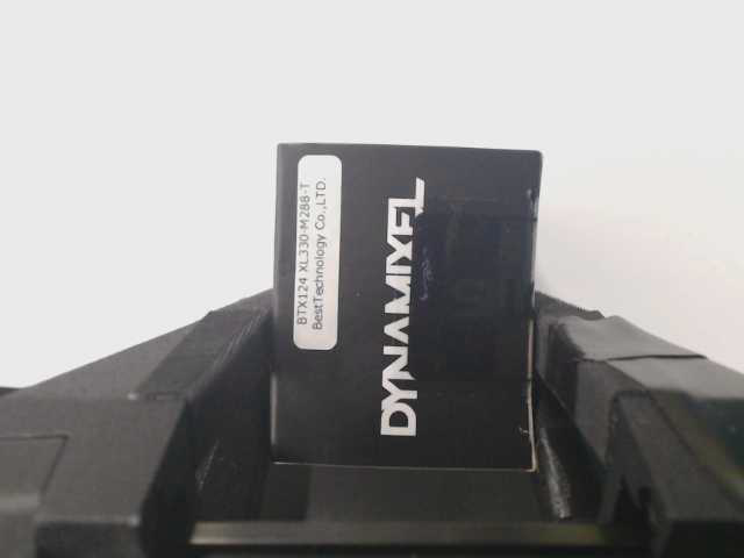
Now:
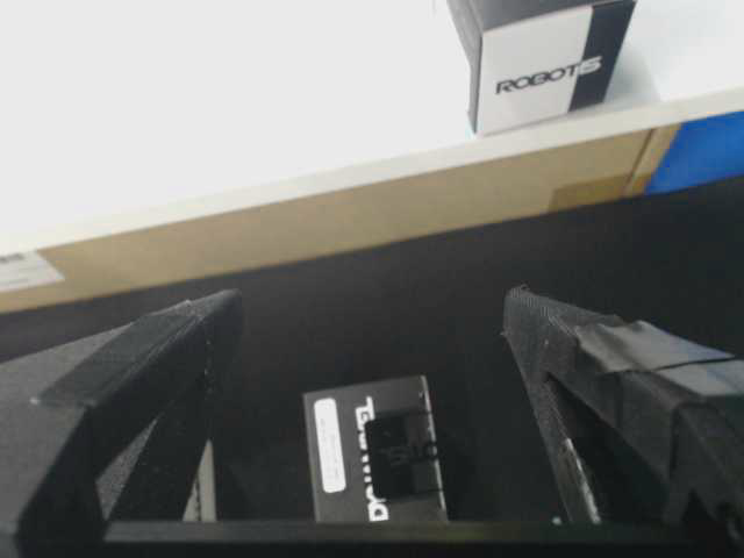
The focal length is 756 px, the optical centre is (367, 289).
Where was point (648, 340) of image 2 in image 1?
on the gripper
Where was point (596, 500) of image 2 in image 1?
on the gripper
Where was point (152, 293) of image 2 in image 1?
out of view
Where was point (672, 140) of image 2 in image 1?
hidden
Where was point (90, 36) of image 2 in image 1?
out of view
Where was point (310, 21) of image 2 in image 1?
[148, 149]
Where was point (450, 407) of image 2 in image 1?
out of view
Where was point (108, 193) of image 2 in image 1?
out of view
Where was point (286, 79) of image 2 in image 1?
[92, 241]
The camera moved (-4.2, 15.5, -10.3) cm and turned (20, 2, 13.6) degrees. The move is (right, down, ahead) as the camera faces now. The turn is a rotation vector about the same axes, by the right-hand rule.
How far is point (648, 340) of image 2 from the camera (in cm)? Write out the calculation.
In image 1: it moves with the camera, so can't triangulate
Depth: about 11.2 cm
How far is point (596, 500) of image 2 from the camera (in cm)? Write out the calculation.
In image 1: it moves with the camera, so can't triangulate
Depth: about 12.5 cm
